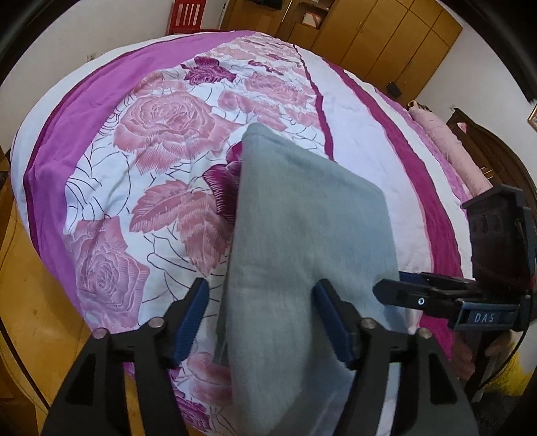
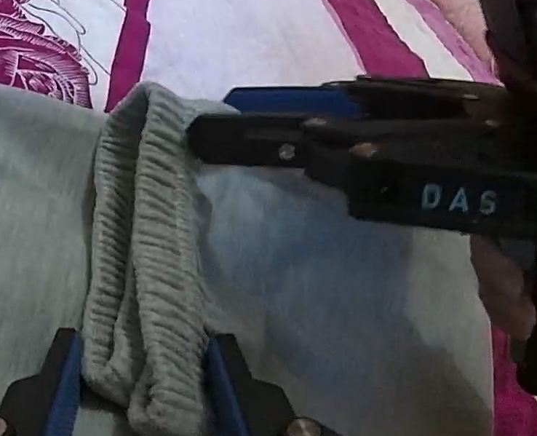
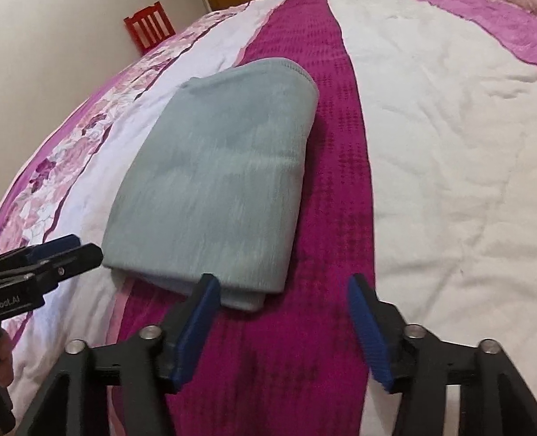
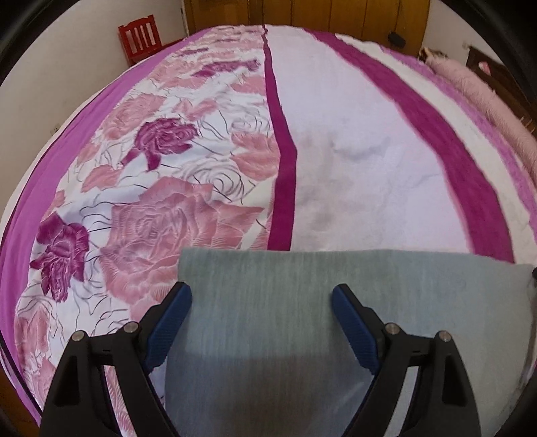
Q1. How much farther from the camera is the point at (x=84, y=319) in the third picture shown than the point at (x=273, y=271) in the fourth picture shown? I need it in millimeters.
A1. 64 mm.

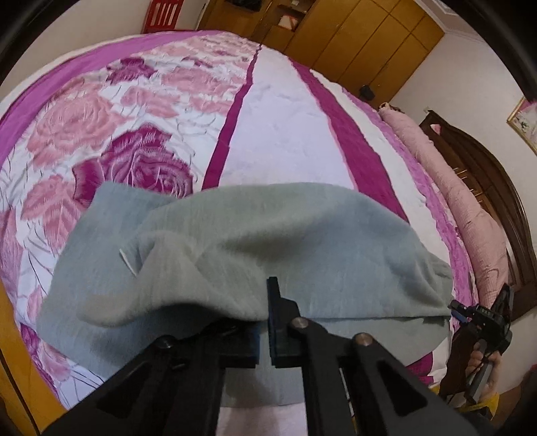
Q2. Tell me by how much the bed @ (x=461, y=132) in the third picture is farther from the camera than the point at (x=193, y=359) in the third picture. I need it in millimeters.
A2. 95 mm.

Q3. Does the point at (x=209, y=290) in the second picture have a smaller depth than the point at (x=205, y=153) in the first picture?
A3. Yes.

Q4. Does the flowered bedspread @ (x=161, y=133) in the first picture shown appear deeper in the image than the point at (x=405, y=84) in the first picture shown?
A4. No.

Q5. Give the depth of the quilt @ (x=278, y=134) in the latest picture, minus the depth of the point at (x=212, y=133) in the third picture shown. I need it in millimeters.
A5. 79 mm.

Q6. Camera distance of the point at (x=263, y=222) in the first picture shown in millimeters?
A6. 112 mm.

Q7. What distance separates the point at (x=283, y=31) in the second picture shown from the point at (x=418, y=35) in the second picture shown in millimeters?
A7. 498 mm.

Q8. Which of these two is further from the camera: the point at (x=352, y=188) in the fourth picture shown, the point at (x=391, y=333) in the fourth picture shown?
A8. The point at (x=352, y=188) in the fourth picture shown.

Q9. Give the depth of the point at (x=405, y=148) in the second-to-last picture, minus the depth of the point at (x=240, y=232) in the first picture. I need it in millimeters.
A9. 72 mm.

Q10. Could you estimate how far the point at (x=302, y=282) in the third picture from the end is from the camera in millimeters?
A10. 147 mm.

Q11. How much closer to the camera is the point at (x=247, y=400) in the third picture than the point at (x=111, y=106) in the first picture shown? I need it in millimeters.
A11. 32 mm.

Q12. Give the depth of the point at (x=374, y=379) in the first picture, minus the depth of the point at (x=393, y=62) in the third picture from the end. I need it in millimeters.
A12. -220 mm.

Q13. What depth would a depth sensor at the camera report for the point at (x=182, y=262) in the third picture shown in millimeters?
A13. 150 mm.

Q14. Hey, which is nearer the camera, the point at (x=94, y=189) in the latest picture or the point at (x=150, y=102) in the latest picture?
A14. The point at (x=94, y=189) in the latest picture.

